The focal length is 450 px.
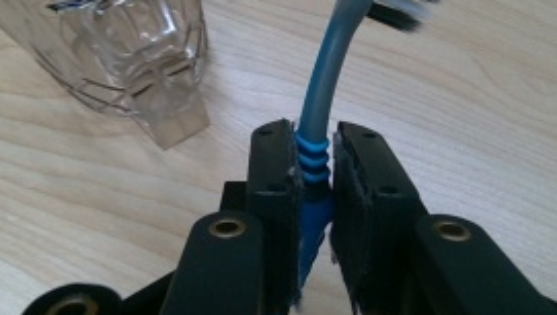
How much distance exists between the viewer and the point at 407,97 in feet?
0.687

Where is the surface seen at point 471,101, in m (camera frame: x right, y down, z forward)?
(0.091, -0.026, 0.209)

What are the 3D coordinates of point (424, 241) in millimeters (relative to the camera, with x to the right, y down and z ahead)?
(23, 13, 71)

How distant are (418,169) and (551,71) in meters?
0.087

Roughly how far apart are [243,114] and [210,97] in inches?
0.70

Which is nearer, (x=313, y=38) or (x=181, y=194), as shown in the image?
(x=181, y=194)

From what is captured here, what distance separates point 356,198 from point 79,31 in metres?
0.099

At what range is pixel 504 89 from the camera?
0.211 meters

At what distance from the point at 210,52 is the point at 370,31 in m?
0.080

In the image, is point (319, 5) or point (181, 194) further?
point (319, 5)

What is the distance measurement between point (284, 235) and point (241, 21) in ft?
0.548

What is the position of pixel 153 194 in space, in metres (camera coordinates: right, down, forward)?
(-0.054, 0.016, 0.194)

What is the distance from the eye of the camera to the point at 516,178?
0.644 ft

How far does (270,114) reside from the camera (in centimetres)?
20.6

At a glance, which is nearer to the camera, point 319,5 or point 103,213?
point 103,213

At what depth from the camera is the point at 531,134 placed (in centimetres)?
20.3

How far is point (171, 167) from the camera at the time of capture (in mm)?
198

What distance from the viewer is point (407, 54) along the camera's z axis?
0.713ft

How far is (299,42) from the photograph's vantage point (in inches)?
8.64

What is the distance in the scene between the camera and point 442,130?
0.204 metres

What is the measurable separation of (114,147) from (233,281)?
15.6 centimetres
